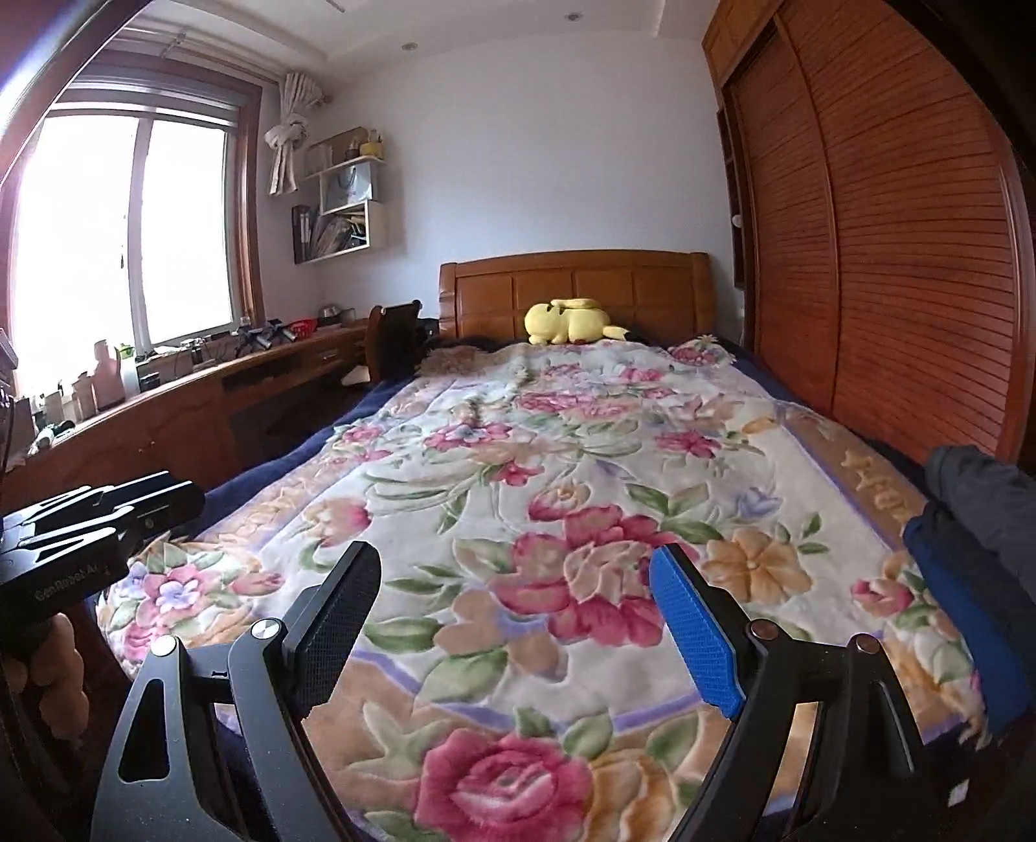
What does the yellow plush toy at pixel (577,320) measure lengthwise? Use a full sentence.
At full length, the yellow plush toy at pixel (577,320) measures close to 0.38 m.
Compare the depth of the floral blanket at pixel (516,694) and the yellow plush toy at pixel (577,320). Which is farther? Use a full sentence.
Of the floral blanket at pixel (516,694) and the yellow plush toy at pixel (577,320), the camera is farther from the yellow plush toy.
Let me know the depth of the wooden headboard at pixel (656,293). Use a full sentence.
The scene depth at the wooden headboard at pixel (656,293) is 1.83 m.
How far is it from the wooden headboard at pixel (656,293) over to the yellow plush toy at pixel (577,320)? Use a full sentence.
Going straight from the wooden headboard at pixel (656,293) to the yellow plush toy at pixel (577,320) covers 0.50 m.
